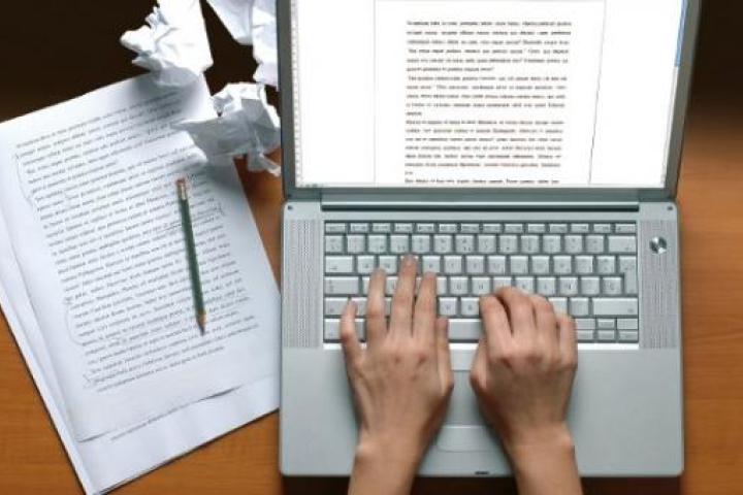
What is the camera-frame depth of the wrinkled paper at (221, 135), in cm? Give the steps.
Edge pixels: (174, 126), (279, 126)
Actual span across the view ≈ 8.7 cm
Span in the image = 279 − 174 = 105 px
Focal length ≈ 960 px
Depth = focal length × actual span ÷ span in the image = 960 × 8.7 ÷ 105 = 79.5 cm
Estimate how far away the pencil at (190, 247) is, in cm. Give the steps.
Edge pixels: (179, 178), (203, 334)
Actual span across the view ≈ 13.2 cm
Span in the image = √((203 − 179)² + (334 − 178)²) = 158 px
Depth = focal length × actual span ÷ span in the image = 960 × 13.2 ÷ 158 = 80.2 cm
